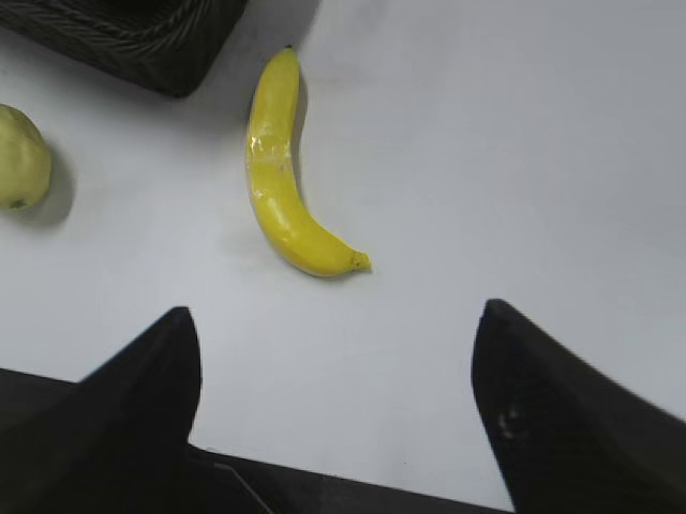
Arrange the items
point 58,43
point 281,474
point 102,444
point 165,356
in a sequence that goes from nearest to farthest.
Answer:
point 102,444 < point 165,356 < point 281,474 < point 58,43

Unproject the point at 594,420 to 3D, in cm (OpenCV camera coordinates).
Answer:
(3.5, 2.6, 7.5)

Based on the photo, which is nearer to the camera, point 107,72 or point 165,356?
point 165,356

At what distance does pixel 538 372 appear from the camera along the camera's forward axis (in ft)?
0.30

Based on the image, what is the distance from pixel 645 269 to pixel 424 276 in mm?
161

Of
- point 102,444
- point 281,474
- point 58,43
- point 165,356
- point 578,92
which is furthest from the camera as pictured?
point 578,92

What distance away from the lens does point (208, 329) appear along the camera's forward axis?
0.36m

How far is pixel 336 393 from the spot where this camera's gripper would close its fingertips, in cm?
24.1

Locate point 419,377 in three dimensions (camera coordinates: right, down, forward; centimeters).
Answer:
(5.0, 9.4, 35.4)

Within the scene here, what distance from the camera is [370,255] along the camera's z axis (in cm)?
37.9

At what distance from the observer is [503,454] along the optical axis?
0.350ft

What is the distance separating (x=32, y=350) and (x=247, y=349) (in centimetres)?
14.1

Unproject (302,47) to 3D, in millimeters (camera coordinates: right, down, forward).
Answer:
(-34, -153, 426)

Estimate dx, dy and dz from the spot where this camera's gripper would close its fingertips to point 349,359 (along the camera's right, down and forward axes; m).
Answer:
(0.004, 0.057, 0.235)

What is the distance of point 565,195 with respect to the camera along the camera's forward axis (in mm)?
398

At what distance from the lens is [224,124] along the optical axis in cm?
40.4

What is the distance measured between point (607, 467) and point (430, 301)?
30.2cm

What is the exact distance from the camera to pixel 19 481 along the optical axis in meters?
0.06

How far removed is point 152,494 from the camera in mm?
93

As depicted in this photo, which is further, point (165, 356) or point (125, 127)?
point (125, 127)

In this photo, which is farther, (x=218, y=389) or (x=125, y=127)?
(x=125, y=127)

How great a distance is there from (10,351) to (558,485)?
372 mm

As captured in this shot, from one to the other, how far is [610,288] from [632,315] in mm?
23

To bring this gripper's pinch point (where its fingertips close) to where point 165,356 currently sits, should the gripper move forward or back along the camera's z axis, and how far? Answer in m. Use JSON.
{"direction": "back", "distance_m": 0.024}

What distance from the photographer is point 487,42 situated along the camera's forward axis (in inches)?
17.10

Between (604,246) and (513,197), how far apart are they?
7.3 centimetres

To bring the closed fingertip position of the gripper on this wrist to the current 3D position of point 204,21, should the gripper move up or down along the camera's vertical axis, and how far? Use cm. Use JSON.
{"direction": "up", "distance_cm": 16.2}
